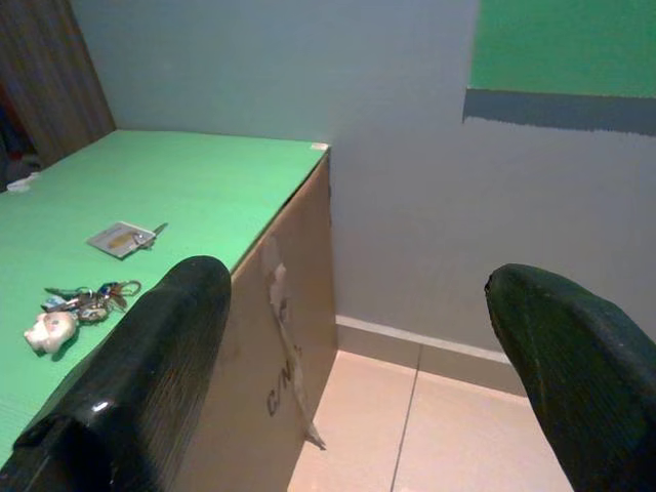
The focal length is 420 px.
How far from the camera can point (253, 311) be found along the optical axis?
0.485 metres

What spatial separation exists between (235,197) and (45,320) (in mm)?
267

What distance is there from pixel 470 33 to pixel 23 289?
1.978 feet

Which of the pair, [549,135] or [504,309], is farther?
[549,135]

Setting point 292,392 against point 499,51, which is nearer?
point 499,51

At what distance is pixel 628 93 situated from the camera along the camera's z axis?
50.2 cm

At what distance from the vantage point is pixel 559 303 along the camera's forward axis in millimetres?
74

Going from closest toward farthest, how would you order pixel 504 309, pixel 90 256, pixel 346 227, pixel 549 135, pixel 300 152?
1. pixel 504 309
2. pixel 90 256
3. pixel 549 135
4. pixel 300 152
5. pixel 346 227

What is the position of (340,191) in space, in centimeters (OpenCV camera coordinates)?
(1.9, -10.0, 74.4)

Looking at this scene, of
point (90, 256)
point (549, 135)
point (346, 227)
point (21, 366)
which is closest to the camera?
point (21, 366)

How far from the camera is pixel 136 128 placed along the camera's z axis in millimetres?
828

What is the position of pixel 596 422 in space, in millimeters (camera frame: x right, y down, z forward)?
(42, 27, 64)

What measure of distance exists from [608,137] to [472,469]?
613 mm

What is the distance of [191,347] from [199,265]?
0.075 feet

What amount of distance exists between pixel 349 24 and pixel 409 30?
0.085 m

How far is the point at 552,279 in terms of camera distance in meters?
0.083

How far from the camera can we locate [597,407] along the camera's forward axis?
0.210 ft

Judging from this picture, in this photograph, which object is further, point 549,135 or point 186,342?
point 549,135

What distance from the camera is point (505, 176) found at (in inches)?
24.58

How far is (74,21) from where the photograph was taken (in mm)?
730

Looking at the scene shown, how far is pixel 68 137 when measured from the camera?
0.820m

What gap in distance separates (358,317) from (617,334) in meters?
0.881

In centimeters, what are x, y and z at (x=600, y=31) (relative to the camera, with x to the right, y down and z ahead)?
(31.2, -25.0, 47.6)
